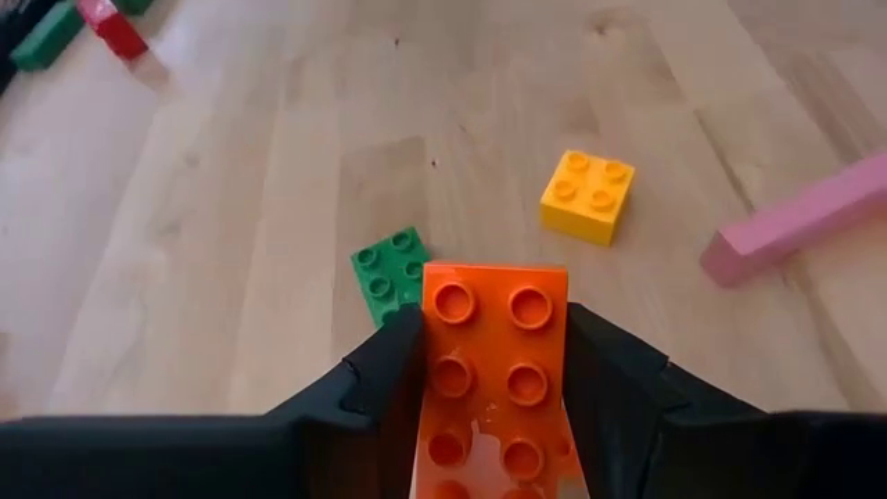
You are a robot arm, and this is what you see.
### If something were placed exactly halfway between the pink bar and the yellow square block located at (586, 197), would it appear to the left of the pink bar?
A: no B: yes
B

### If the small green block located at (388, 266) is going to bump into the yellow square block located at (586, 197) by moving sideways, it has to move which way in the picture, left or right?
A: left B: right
B

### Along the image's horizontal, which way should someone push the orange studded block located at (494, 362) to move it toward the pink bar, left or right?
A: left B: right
B

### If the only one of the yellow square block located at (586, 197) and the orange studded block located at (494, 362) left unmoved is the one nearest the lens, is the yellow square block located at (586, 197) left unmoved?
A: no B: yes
A

